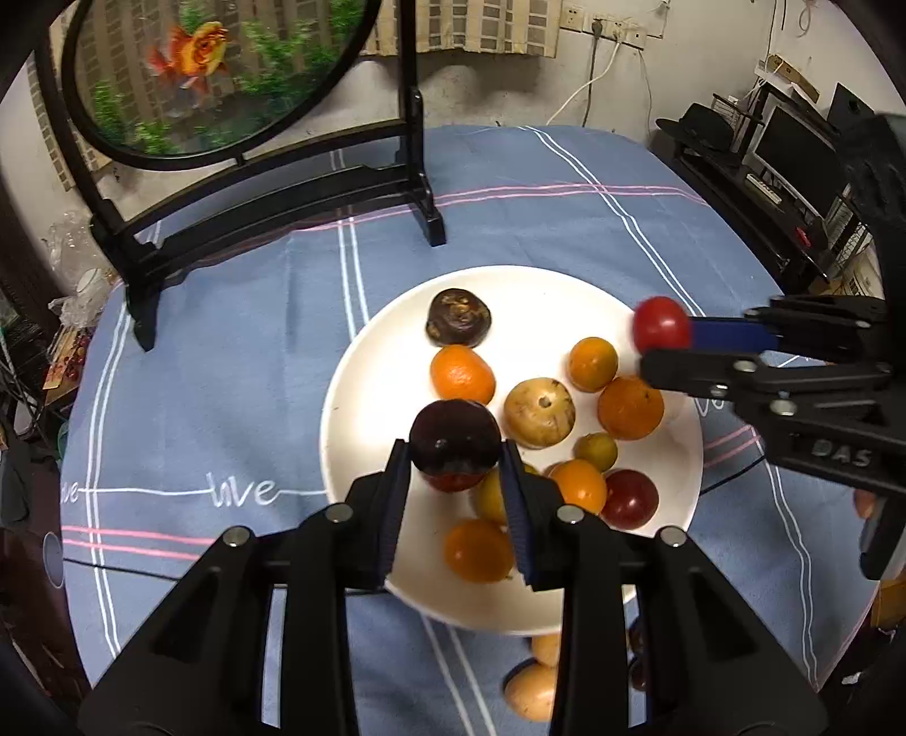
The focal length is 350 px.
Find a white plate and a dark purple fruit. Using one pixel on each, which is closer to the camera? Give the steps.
White plate: at (542, 312), depth ≈ 26.8 cm
Dark purple fruit: at (454, 438), depth ≈ 11.2 cm
Comparison: 11.2 < 26.8
Answer: dark purple fruit
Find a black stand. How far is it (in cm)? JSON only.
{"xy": [234, 226], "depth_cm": 29.6}
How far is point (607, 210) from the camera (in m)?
0.351
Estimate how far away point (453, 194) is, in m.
0.370
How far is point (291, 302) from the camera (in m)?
0.288
